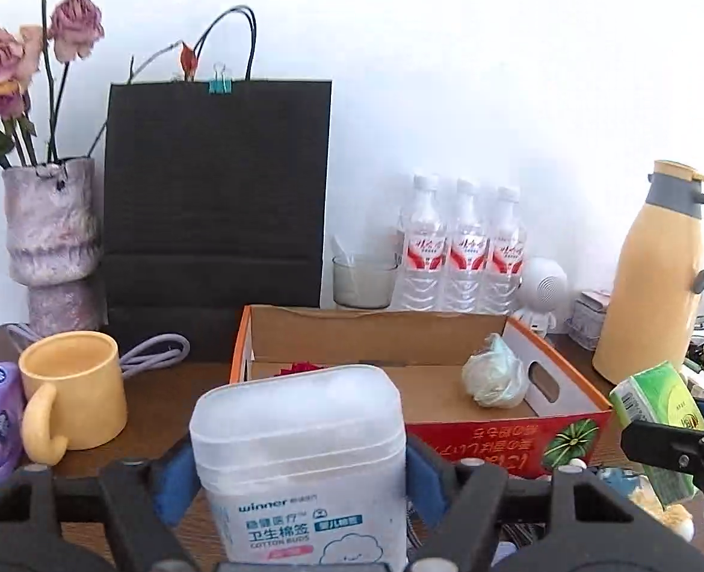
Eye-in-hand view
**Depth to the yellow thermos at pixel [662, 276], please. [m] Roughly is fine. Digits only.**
0.48

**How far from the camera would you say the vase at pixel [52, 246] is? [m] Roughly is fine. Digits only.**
0.44

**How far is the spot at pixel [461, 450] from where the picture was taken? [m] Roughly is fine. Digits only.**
0.32

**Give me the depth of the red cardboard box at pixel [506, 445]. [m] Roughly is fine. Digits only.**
0.33

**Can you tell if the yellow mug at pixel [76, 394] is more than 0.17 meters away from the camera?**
yes

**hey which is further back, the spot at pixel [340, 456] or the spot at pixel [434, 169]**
spot at pixel [434, 169]

